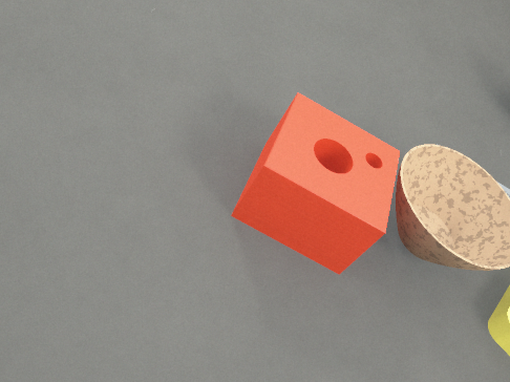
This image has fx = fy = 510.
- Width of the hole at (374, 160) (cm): 1.1 centimetres
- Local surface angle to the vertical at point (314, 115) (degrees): 90°
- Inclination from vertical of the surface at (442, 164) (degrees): 28°
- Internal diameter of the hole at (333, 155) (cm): 2.4 centimetres
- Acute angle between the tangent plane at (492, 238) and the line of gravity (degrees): 31°
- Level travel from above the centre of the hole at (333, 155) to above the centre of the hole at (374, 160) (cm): 2.7 centimetres
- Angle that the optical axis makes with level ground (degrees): 47°
